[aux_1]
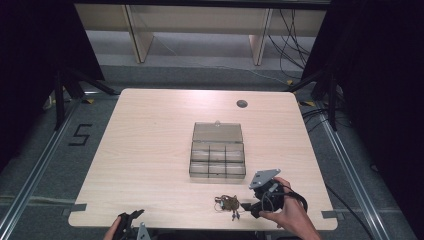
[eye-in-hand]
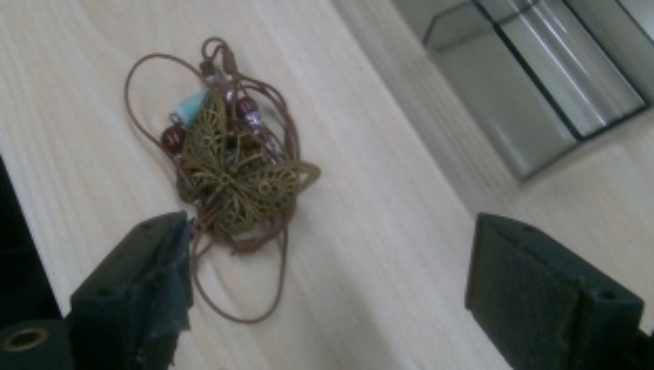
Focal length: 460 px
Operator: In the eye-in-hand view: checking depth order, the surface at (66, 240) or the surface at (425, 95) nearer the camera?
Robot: The surface at (66, 240).
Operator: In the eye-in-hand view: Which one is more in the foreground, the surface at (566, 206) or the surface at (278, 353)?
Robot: The surface at (278, 353).
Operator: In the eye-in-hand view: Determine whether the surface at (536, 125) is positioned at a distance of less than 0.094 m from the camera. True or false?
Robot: False.
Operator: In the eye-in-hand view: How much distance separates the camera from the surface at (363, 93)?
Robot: Approximately 0.176 m.
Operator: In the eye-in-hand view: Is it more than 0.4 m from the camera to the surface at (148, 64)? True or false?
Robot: False.
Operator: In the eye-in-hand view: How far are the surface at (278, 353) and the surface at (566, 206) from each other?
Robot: Approximately 0.113 m.
